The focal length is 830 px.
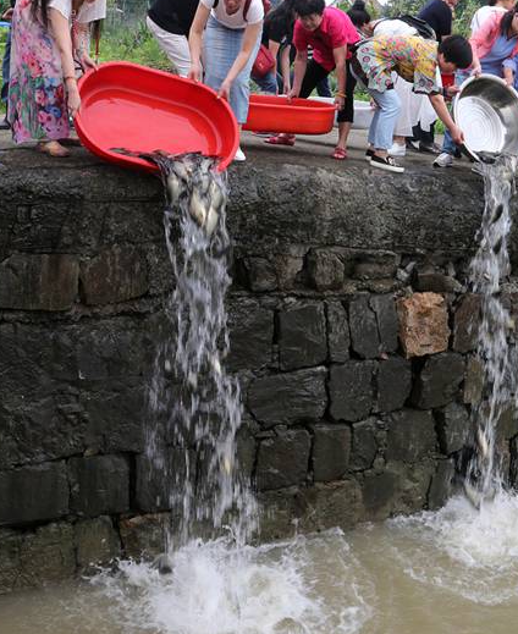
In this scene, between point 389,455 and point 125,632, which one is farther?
point 389,455

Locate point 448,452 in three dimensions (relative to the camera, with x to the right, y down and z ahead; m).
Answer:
(1.14, 0.82, 5.04)

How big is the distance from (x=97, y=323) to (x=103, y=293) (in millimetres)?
145

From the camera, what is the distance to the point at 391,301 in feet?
15.4

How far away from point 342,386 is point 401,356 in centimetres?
43

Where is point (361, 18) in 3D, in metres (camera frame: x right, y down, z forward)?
(0.83, -2.43, 6.71)

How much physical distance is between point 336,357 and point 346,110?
5.54ft

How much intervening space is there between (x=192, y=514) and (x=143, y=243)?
145 cm

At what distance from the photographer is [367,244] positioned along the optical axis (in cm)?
453

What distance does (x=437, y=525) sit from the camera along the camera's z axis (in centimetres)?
489

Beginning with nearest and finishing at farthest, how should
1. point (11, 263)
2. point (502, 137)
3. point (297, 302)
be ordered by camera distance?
1. point (11, 263)
2. point (297, 302)
3. point (502, 137)

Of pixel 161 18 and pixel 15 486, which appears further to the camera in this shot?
pixel 161 18

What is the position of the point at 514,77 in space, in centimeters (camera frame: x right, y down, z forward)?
(182, -170, 588)

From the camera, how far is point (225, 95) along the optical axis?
4620 millimetres

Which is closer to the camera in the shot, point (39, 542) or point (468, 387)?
point (39, 542)

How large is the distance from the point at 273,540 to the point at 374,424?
86 centimetres

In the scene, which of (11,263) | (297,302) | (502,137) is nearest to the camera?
(11,263)

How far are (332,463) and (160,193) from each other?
1808 mm

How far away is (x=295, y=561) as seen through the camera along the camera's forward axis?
14.4ft

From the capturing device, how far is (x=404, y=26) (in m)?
5.28

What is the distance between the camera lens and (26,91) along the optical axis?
416cm

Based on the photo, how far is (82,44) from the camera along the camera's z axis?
14.7 feet

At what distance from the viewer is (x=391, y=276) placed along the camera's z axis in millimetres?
4686
